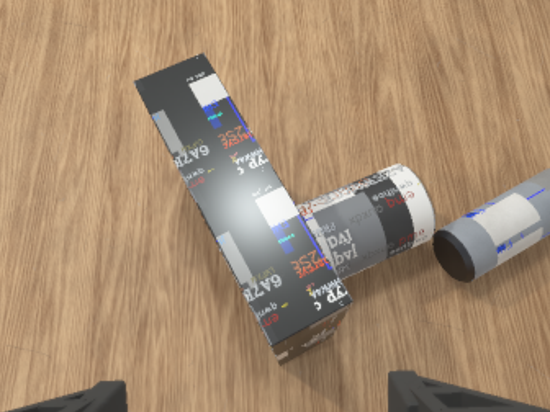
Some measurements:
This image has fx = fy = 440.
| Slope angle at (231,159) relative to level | 0 degrees |
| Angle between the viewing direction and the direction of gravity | 25 degrees |
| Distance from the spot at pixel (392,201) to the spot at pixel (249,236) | 0.14 m |
